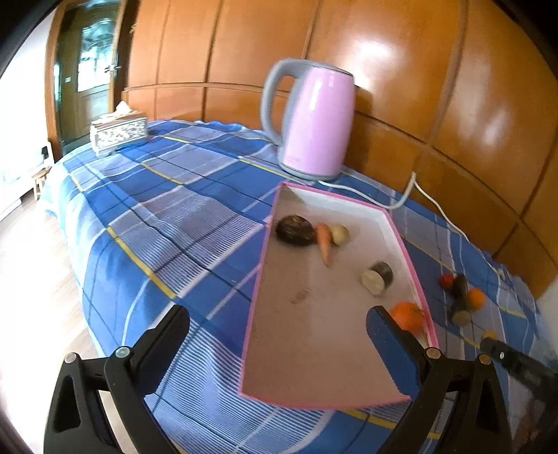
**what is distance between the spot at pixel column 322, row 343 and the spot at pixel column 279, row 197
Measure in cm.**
~21.8cm.

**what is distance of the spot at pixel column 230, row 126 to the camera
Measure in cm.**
~65.5cm.

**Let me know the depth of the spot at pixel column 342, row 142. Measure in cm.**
~39.4cm.

